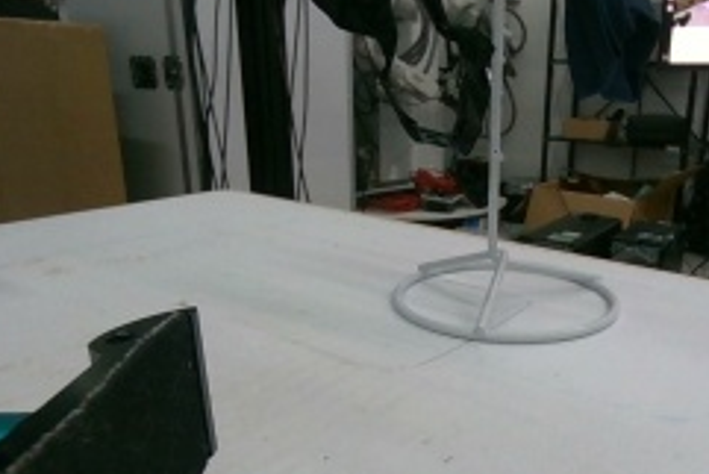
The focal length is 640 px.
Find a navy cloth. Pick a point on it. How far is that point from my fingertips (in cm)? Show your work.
Where the fingertips would meet: pixel (494, 342), depth ≈ 11.2 cm
Navy cloth: pixel (610, 16), depth ≈ 26.3 cm
Forward = object depth - fingertip depth = 26.3 - 11.2 = 15.1 cm
Right of the fingertips ≈ 6.0 cm
Down from the fingertips ≈ -12.6 cm
Total distance = √(forward² + right² + down²) = √(15.1² + 6.0² + (-12.6)²) = 20.6 cm
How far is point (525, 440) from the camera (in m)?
0.248
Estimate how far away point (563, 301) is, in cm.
39.7
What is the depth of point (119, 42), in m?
2.142
